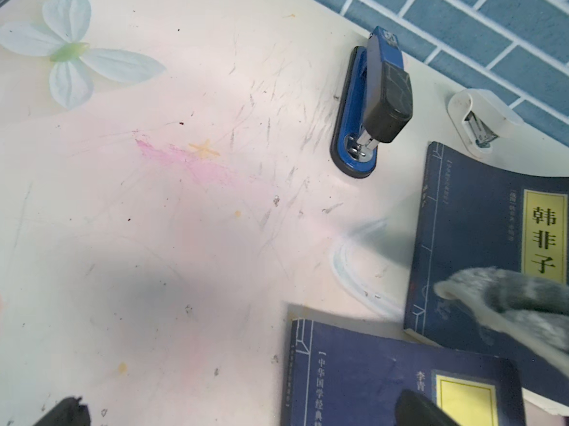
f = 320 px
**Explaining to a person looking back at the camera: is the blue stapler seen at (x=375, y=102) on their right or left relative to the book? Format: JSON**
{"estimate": "right"}

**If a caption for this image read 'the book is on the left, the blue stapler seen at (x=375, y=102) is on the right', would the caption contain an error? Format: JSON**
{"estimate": "yes"}

